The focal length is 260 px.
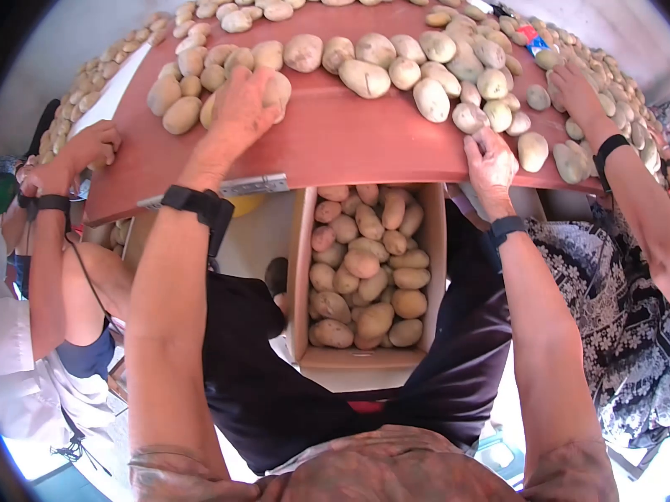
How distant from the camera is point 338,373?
449mm

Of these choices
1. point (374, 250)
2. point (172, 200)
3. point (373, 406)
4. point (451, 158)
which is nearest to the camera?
point (172, 200)

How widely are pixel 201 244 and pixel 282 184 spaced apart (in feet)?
0.478

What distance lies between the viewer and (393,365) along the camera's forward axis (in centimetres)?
47.9

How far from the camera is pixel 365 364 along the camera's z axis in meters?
0.482

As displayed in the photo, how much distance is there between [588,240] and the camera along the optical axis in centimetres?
29.7

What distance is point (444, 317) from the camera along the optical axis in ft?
1.378

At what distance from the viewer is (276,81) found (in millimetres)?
291

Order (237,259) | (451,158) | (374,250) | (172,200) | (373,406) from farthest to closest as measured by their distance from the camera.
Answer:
(237,259), (374,250), (373,406), (451,158), (172,200)

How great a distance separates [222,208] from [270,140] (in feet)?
0.411

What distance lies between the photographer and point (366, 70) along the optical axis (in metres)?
0.302

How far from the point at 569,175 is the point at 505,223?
0.213m

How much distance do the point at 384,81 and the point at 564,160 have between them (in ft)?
1.182

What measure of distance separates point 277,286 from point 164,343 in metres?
0.458

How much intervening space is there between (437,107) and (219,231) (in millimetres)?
336

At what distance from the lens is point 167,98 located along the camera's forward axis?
11.08 inches

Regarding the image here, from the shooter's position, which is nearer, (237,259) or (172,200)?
(172,200)

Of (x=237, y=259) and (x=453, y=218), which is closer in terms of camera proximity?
(x=453, y=218)

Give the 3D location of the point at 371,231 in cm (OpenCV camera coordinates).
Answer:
(7.6, -4.0, 53.6)

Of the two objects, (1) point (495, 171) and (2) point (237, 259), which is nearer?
(1) point (495, 171)

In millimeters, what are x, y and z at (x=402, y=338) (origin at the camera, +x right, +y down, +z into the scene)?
(140, 184, 505)

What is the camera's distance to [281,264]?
25.82 inches

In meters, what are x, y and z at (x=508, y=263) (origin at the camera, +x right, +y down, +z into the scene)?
(0.218, 0.015, 0.273)
